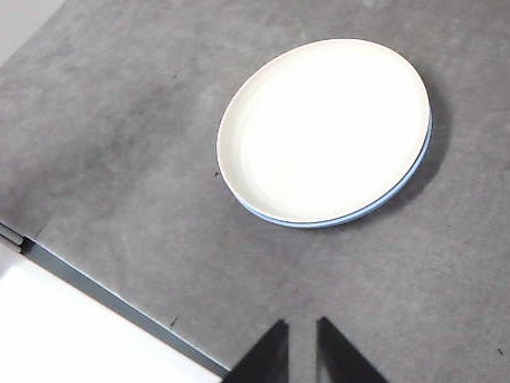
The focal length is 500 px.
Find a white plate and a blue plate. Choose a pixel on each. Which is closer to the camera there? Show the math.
White plate: at (323, 131), depth ≈ 48.9 cm
Blue plate: at (422, 149), depth ≈ 42.0 cm
Depths: 42.0 < 48.9
Answer: blue plate
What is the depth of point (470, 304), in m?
0.370
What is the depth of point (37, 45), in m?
0.758
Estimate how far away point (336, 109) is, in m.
0.496
